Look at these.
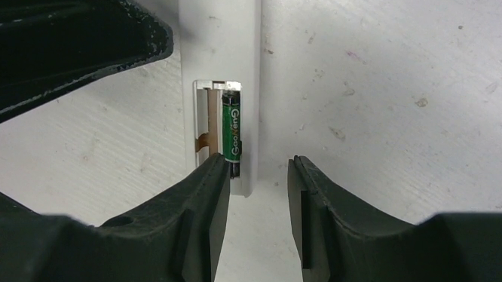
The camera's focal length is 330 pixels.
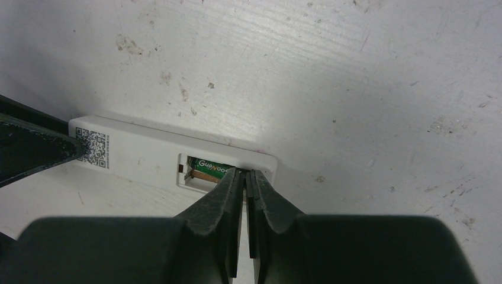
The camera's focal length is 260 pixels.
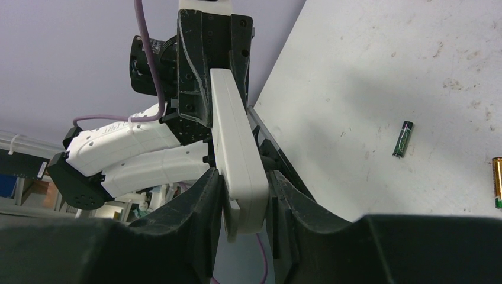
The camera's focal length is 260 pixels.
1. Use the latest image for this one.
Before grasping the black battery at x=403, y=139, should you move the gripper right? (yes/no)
Yes.
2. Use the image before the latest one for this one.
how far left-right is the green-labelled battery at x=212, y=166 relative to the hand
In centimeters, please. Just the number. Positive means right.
-2.1
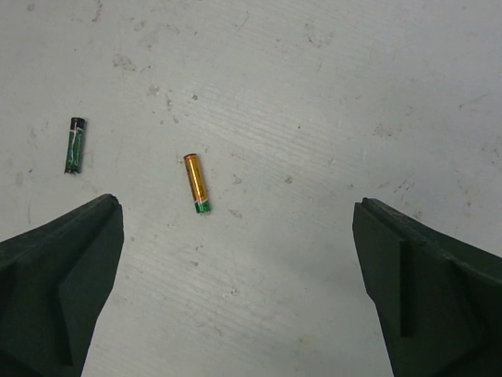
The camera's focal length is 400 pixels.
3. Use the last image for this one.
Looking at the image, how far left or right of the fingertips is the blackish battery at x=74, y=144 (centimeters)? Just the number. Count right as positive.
-12.7
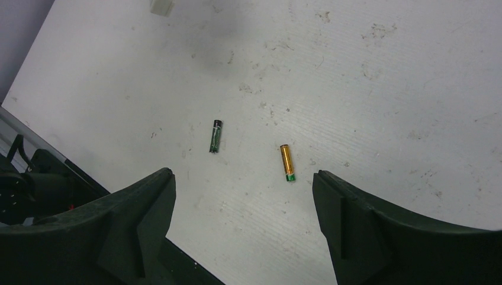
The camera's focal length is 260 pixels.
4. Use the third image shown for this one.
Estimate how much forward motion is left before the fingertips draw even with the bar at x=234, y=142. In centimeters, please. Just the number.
1.3
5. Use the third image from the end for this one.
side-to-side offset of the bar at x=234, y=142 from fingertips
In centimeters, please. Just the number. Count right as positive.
-0.6
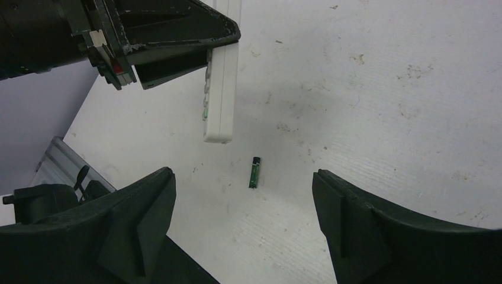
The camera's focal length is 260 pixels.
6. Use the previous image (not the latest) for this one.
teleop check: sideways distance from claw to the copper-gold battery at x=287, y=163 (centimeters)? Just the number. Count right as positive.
4.8
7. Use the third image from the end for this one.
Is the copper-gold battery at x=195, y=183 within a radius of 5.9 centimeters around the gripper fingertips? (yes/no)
No.
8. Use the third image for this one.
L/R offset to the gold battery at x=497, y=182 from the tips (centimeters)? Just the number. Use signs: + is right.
21.1
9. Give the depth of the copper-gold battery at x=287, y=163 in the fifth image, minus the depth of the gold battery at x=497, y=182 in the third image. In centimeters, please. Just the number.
8.7
